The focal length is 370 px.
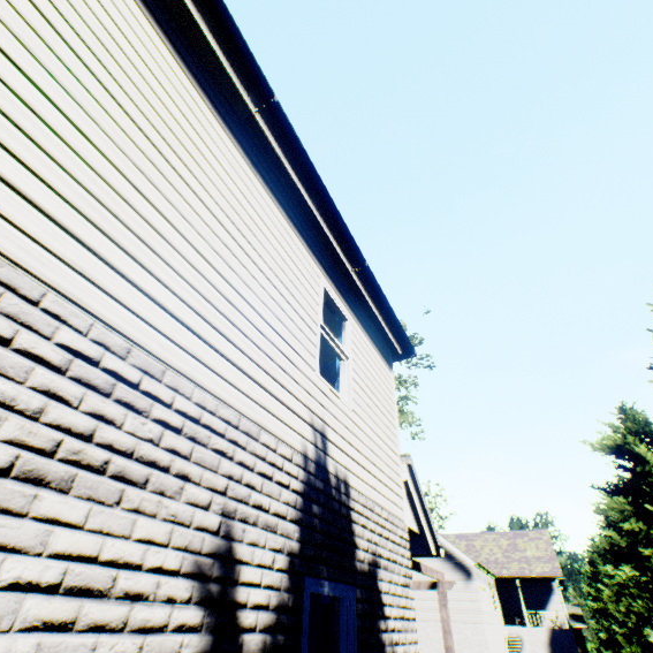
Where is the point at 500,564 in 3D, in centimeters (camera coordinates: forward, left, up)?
(3386, -1588, -2190)

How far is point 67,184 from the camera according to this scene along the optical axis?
2.00m

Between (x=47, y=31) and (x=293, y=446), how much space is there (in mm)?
3347

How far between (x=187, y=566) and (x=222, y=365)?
128 cm

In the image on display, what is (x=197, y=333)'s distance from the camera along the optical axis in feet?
8.57

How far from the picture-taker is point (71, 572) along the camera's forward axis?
152cm

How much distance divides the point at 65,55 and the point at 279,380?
2720mm

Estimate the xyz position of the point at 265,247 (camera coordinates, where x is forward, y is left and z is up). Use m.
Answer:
(3.91, 0.66, 0.84)

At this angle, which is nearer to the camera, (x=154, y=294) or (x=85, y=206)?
(x=85, y=206)

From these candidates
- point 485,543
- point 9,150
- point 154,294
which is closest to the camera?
point 9,150

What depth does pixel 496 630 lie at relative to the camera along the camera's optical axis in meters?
27.7

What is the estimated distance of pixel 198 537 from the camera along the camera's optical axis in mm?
2149

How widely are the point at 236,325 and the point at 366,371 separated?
3.27 meters

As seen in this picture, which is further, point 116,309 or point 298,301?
point 298,301

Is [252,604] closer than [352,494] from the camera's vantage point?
Yes

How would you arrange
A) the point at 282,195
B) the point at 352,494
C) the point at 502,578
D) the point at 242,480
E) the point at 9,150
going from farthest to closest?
1. the point at 502,578
2. the point at 282,195
3. the point at 352,494
4. the point at 242,480
5. the point at 9,150

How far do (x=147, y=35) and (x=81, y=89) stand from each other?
3.99 ft

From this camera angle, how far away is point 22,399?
1.53 m

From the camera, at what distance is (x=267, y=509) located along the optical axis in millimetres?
2788

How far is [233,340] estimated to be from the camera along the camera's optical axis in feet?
9.74

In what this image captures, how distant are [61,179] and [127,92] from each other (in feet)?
3.57

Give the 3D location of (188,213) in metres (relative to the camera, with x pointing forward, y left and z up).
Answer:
(2.88, 1.09, 0.88)

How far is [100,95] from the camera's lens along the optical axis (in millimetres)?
2394
